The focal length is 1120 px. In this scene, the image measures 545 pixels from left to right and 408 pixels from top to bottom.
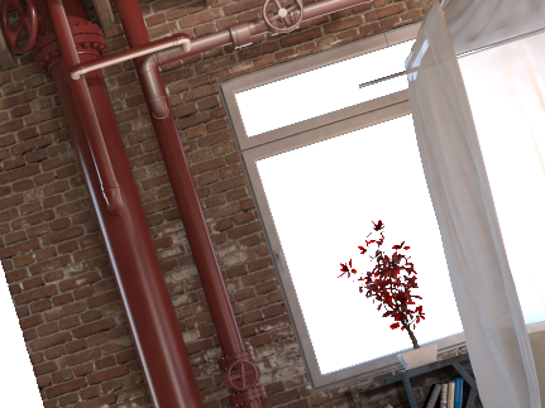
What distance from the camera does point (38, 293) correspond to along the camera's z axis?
6012 mm

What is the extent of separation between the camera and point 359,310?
6.14 meters

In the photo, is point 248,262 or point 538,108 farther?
point 248,262

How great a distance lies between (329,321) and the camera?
20.1 ft

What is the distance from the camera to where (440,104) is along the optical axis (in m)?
4.48

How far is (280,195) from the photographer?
6254 millimetres

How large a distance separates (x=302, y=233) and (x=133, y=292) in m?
1.05

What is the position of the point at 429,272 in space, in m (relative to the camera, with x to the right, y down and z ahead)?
(0.86, 0.38, 6.20)

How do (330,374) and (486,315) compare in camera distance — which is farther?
(330,374)

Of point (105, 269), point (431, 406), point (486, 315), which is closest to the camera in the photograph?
point (486, 315)

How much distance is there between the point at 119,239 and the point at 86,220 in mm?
404

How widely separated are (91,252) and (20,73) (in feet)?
3.49

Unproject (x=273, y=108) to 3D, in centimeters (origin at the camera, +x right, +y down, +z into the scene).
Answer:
(0, -52, 635)

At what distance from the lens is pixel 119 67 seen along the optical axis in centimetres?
626

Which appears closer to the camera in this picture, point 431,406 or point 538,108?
point 538,108

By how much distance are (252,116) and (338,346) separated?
4.49 feet

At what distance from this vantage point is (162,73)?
20.6 ft

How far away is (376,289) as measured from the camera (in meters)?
5.71

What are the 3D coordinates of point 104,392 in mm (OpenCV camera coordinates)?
(-906, 1011, 5920)

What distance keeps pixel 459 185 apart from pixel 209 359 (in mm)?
2057

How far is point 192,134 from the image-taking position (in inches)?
244

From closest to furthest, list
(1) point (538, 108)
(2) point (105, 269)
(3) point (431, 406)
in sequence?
(1) point (538, 108) → (3) point (431, 406) → (2) point (105, 269)

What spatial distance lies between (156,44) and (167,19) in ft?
2.17
